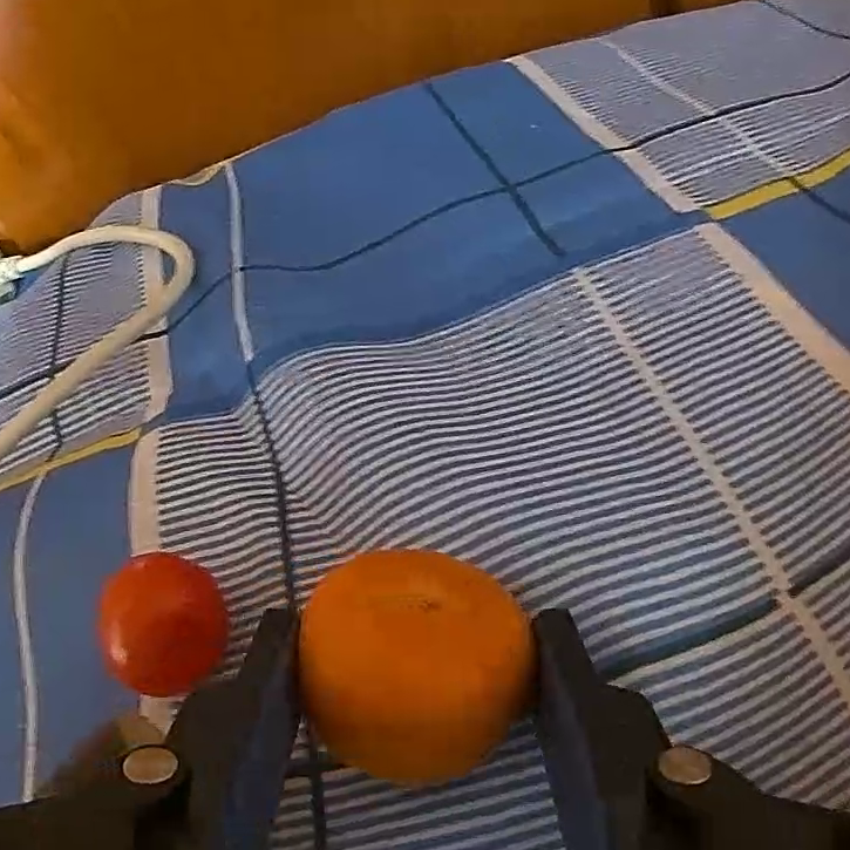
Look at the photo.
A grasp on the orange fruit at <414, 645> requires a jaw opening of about 0.035 metres.
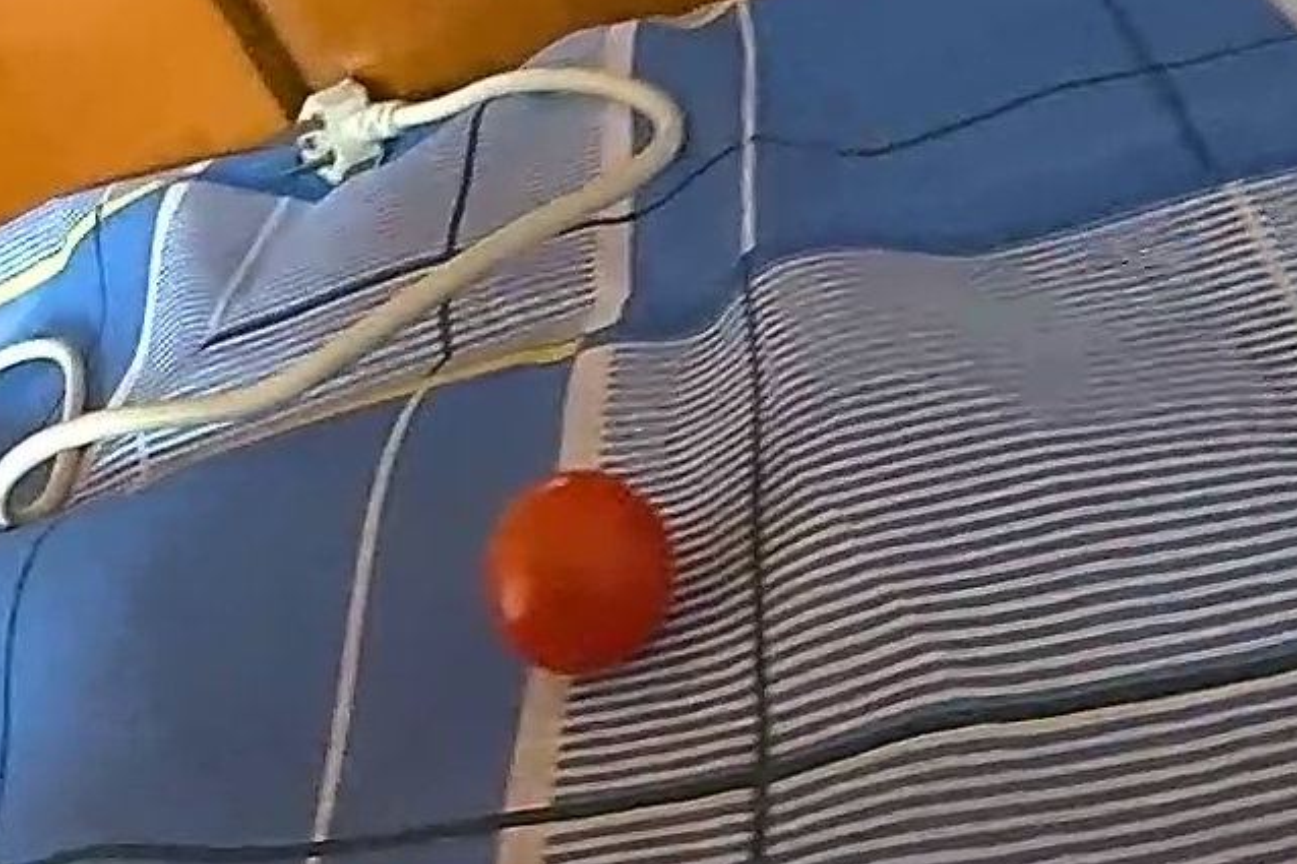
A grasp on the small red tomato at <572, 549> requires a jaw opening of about 0.028 metres.
